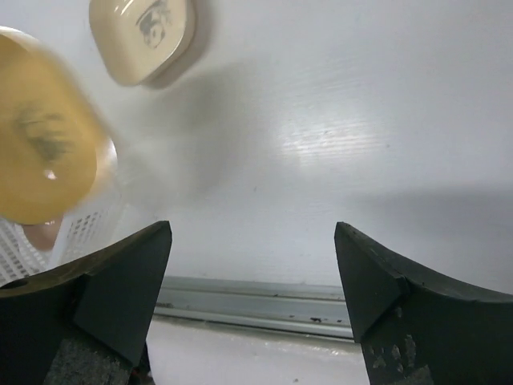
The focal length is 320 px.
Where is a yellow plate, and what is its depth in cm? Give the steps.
Location: (52, 135)
Edges: (53, 58), (53, 217)
Apparent span = 217 - 58 = 159 px
Physical span ≈ 13.2 cm
Distance = focal length * physical span / apparent span = 320 * 13.2 / 159 = 26.6 cm
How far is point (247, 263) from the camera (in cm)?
37.0
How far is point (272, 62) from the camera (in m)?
0.325
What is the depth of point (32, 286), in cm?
7.2
